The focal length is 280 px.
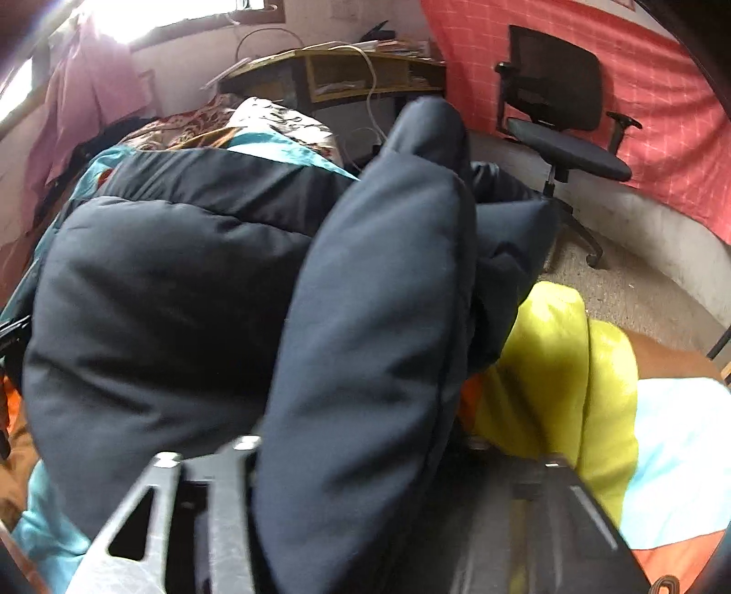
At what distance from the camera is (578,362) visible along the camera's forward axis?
0.16 metres

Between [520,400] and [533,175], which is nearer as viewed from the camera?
[520,400]

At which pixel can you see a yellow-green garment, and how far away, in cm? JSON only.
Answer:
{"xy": [562, 366], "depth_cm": 16.3}

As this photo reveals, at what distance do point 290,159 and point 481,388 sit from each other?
33.0 centimetres

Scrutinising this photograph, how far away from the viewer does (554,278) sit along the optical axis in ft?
2.94

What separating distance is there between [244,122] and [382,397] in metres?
0.49

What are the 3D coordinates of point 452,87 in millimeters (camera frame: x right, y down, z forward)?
(443, -1128, 982)

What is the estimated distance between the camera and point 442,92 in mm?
976

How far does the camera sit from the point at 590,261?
0.92 meters

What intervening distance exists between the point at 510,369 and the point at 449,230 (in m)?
0.15

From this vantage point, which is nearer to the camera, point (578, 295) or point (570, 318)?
point (570, 318)

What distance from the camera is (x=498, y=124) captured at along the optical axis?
798 mm

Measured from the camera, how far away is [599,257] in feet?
2.92

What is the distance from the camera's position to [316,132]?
0.43m

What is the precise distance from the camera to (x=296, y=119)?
44.0cm

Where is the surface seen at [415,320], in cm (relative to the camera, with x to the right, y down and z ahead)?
(1.4, 0.1, 7.0)

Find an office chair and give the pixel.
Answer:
(562, 114)

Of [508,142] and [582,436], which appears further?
[508,142]

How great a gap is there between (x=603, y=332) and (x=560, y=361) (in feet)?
0.30
